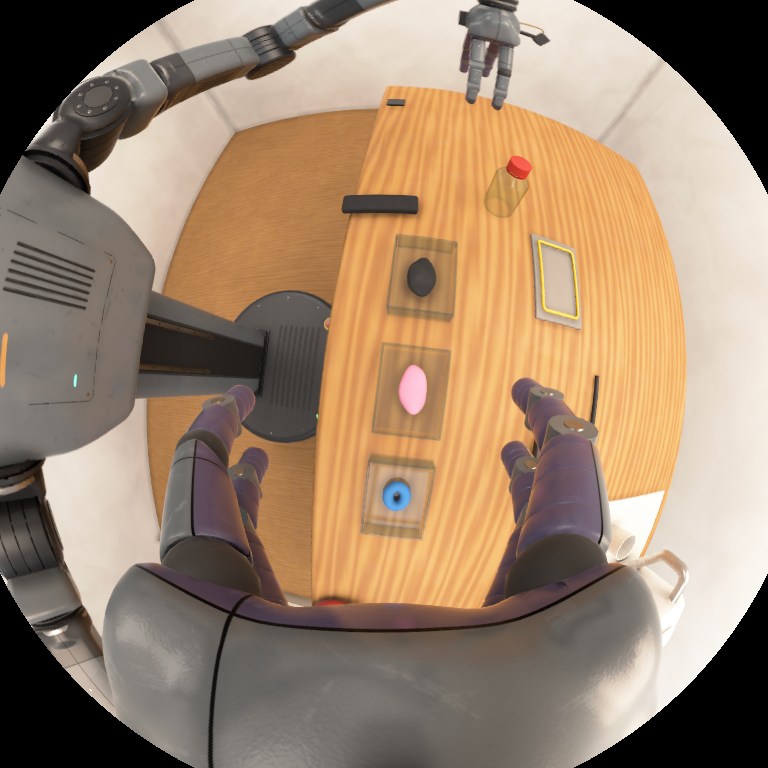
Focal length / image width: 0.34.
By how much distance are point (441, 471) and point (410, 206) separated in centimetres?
46.0

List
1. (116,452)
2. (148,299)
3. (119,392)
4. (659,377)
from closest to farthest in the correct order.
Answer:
1. (119,392)
2. (148,299)
3. (659,377)
4. (116,452)

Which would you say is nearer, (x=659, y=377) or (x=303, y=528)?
(x=659, y=377)

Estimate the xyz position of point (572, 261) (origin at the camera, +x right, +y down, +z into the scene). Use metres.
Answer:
(0.371, -0.241, 0.372)

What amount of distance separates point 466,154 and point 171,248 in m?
1.902

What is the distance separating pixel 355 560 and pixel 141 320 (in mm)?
512

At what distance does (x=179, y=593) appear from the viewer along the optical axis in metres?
0.020

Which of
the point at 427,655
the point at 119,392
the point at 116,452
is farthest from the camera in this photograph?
the point at 116,452

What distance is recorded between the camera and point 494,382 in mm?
391

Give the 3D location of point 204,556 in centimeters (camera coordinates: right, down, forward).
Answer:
(-3.3, 3.2, 3.2)

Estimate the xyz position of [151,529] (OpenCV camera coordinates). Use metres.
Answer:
(-1.731, 1.083, 1.138)

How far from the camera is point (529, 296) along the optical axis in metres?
0.388

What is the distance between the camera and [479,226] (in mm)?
393

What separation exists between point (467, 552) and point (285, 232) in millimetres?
1550

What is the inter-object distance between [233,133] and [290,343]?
91.22 inches

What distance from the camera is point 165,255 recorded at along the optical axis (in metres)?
1.160

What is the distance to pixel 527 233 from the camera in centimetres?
38.8

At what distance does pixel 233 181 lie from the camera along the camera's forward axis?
1.207m

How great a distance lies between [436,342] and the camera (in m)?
0.397

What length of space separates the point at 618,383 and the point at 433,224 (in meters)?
0.486

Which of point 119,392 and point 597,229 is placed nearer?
point 119,392

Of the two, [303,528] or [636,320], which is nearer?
[636,320]

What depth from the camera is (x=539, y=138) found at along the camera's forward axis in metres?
0.382
